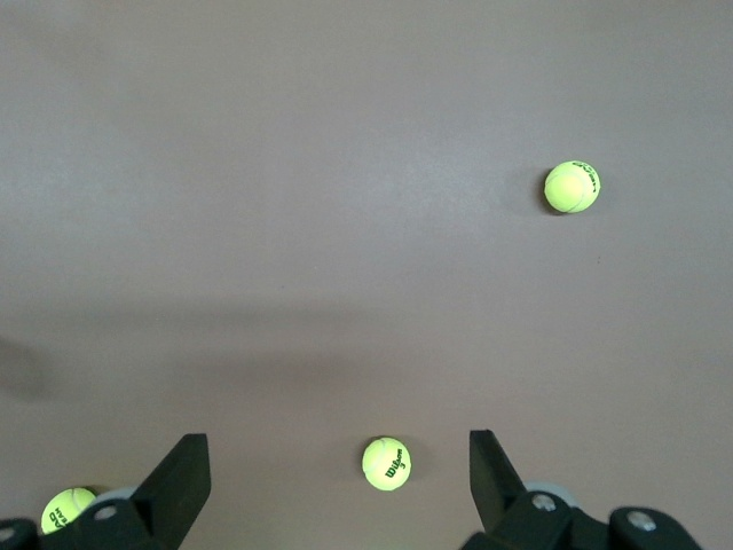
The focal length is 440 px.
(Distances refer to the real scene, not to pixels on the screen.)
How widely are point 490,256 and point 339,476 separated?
39.5cm

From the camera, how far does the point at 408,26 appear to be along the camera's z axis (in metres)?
0.598

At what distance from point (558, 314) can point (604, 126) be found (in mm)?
268

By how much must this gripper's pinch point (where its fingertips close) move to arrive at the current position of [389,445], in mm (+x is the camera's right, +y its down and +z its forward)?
(40, 175, 454)

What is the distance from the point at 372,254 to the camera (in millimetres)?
629

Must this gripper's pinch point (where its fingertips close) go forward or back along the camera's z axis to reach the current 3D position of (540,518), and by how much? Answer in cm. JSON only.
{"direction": "back", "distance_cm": 6.5}

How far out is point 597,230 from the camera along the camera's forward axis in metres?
0.621

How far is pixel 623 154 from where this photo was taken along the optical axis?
61.0 cm

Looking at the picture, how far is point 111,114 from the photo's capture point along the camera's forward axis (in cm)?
61.5

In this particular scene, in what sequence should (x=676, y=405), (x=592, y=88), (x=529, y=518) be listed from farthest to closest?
(x=676, y=405) > (x=592, y=88) > (x=529, y=518)

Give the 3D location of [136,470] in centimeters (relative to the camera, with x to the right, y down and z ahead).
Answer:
(-35.3, 29.4, 66.6)

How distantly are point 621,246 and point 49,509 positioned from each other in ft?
2.927

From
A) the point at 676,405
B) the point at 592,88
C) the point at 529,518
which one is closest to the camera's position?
the point at 529,518

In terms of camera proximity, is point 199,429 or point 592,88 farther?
point 199,429

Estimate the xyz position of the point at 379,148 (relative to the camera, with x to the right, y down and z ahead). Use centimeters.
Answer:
(1.4, -17.8, 61.4)

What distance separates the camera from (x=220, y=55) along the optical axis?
1.986 ft

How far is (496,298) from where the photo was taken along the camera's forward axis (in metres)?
0.633

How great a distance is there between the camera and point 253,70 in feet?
1.990

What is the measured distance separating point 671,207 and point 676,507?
17.53 inches

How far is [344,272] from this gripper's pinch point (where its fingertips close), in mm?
474

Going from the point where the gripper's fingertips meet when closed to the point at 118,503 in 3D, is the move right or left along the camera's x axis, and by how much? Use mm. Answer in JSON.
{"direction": "left", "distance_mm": 50}

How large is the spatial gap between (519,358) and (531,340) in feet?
0.101

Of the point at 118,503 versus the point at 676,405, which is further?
the point at 676,405

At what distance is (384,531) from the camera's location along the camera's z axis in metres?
0.671

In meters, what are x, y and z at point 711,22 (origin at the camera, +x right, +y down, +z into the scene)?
(0.459, -0.341, 0.592)

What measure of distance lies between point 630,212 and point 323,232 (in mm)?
433

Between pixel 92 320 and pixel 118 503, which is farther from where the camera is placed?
pixel 92 320
